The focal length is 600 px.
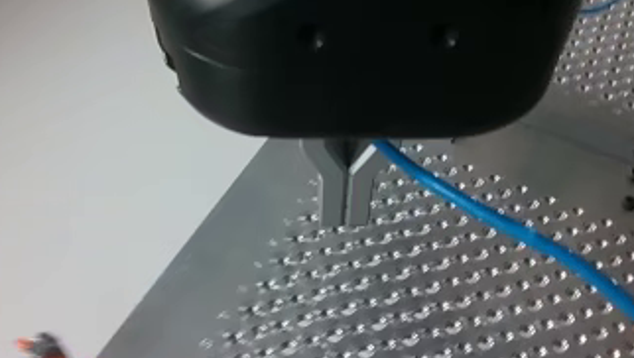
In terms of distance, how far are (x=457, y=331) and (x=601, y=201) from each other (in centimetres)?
16.0

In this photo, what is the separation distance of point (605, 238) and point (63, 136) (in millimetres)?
400

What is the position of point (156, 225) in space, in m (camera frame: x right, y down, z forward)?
(-0.110, 0.032, 0.409)

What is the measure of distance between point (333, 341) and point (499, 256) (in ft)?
0.418

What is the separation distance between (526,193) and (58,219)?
0.329m

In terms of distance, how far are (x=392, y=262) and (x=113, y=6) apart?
1.270 feet

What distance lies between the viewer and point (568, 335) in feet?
1.196

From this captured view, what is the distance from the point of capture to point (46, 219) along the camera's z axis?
404 millimetres

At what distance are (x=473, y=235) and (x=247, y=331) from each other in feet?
0.545

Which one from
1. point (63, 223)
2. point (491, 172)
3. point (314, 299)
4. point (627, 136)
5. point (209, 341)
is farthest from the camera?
point (627, 136)

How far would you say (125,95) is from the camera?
0.494 metres

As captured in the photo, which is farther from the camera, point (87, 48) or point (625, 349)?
point (87, 48)

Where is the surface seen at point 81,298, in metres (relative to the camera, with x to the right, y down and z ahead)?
(-0.146, 0.074, 0.368)

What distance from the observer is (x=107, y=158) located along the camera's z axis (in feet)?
1.456

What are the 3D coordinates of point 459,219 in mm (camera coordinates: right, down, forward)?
(98, 28, 416)

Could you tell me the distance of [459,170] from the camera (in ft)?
1.454

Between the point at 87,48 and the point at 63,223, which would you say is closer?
the point at 63,223

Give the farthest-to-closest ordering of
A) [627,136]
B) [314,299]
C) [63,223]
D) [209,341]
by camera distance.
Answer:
[627,136]
[63,223]
[314,299]
[209,341]

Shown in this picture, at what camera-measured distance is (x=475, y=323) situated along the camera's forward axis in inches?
14.45

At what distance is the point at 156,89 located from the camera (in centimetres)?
50.2

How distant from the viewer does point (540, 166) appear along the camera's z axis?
0.453m

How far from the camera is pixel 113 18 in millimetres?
570

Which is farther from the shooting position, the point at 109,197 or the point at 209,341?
the point at 109,197
